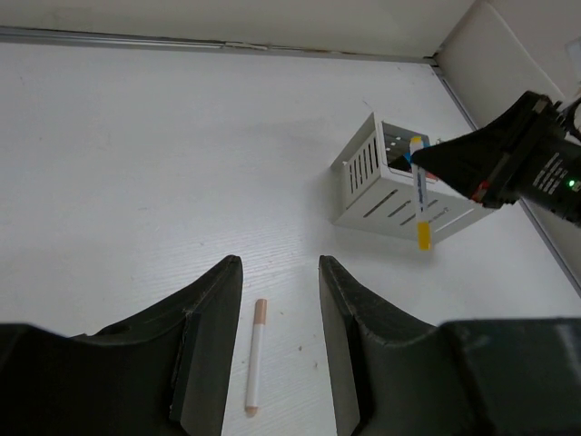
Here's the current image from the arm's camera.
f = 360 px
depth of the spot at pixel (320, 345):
43.0 cm
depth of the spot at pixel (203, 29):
60.6 cm
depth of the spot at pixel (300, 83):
63.9 cm
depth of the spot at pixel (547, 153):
28.1 cm
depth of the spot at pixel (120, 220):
41.3 cm
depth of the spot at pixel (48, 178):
40.6 cm
